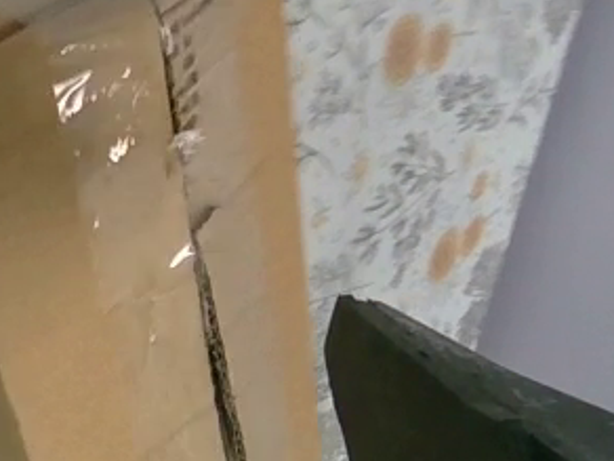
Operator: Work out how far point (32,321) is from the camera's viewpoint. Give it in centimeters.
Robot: about 15.7cm
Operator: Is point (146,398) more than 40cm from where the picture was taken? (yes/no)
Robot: no
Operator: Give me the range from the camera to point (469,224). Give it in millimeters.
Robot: about 667mm
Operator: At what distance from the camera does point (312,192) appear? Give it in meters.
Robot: about 0.475m
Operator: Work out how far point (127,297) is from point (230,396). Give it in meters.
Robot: about 0.057m
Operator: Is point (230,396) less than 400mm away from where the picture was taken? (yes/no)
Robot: yes
